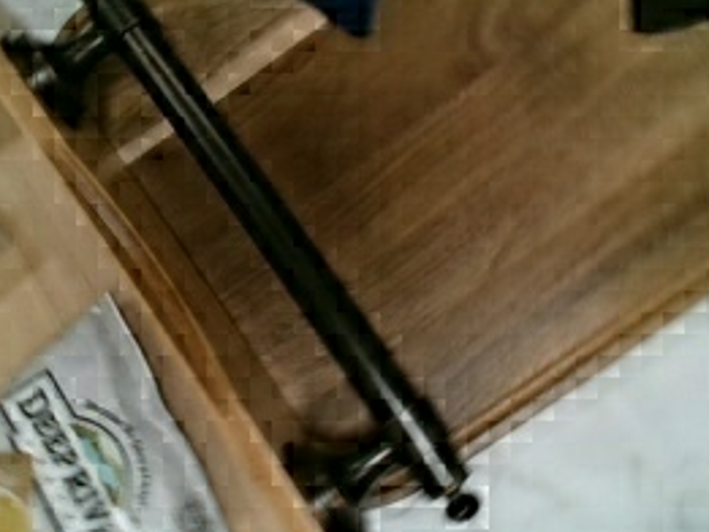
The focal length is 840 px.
Question: Estimate how far from the lens the spot at <42, 275> is. No need to be exact.
Answer: 42 cm

Question: From the camera's point of view, is the black bar handle at <275, 240> or the spot at <20, 367> farther away?
Answer: the spot at <20, 367>

Question: What is the depth value of the spot at <264, 63>? No need to be exact.
Answer: 44 cm

